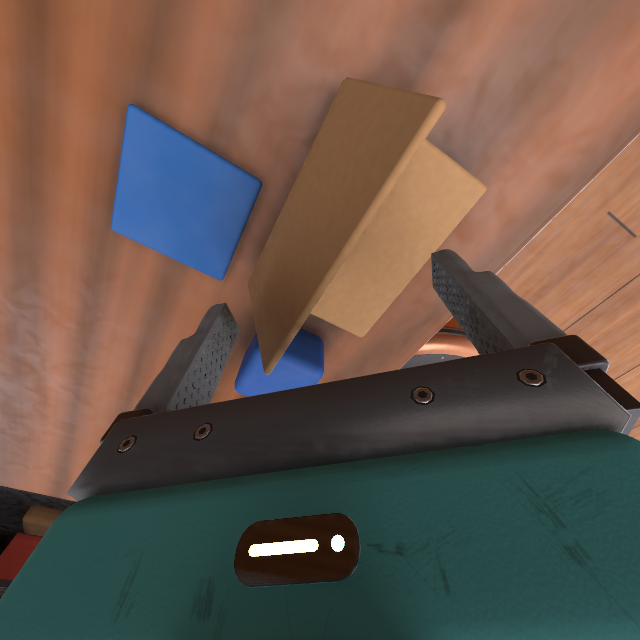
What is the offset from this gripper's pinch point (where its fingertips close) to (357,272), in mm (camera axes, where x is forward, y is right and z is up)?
(40, 22, 19)

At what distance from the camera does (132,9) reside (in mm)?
141

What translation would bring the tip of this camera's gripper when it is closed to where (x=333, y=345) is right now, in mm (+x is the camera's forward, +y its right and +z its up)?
(113, 9, -38)

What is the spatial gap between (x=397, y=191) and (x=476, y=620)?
0.567 ft

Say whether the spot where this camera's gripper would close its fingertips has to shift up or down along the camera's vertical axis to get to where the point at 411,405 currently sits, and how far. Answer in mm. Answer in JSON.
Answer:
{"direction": "down", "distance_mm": 31}

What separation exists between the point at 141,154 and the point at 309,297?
0.150 m

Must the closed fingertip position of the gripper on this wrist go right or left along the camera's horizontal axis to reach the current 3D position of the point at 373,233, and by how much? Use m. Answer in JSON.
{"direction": "right", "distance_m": 0.030}

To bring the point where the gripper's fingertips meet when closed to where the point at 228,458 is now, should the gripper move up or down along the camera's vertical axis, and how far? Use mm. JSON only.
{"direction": "down", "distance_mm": 43}

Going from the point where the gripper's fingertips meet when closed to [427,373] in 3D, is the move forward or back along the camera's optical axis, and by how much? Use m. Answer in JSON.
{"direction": "back", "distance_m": 0.090}

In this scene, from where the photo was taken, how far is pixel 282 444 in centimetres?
5.7

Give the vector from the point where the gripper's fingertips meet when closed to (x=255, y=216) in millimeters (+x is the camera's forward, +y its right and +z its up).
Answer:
(46, -50, 60)

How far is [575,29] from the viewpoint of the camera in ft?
0.472

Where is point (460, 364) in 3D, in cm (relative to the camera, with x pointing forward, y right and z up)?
(6.1, 3.1, -1.0)

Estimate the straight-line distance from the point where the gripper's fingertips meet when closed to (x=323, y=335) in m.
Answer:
0.110

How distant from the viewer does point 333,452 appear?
0.053 metres

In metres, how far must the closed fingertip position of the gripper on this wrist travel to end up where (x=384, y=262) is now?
0.059

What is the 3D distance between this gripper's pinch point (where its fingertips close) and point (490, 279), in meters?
0.077

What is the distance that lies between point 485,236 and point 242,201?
17.6cm

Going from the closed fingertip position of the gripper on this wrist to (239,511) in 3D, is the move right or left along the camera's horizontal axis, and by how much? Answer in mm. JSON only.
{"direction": "left", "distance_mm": 18}

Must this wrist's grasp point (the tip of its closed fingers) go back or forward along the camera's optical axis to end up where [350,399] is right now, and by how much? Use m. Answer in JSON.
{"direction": "back", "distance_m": 0.090}
